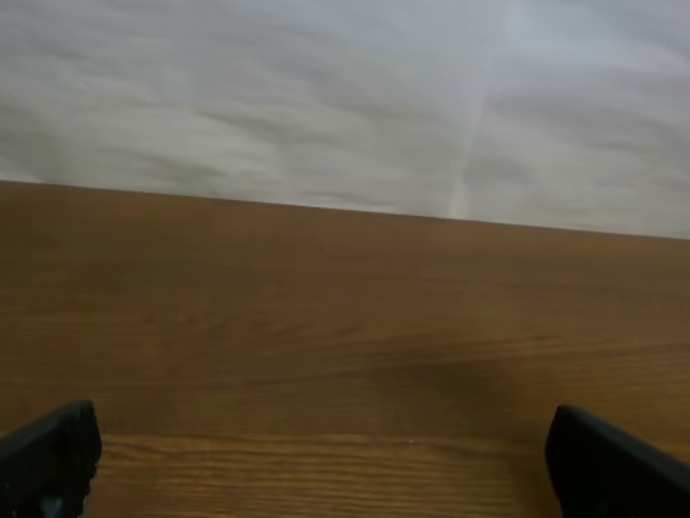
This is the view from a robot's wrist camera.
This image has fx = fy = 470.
closer: the point at (x=391, y=184) or the point at (x=315, y=436): The point at (x=315, y=436)
estimated 3D distance, the point at (x=618, y=419) to the point at (x=315, y=436): 9.6 inches
sensor-to-point at (x=617, y=229) distance: 28.9 inches
foreground pick, the point at (x=559, y=23) vs the point at (x=618, y=419): The point at (x=618, y=419)
lens-to-point at (x=416, y=107) distance: 23.6 inches
the point at (x=505, y=163) to the point at (x=559, y=23) dist: 6.9 inches
the point at (x=505, y=163) depth (from camera): 25.8 inches
Distance (the point at (x=416, y=107), the point at (x=617, y=229)): 15.1 inches
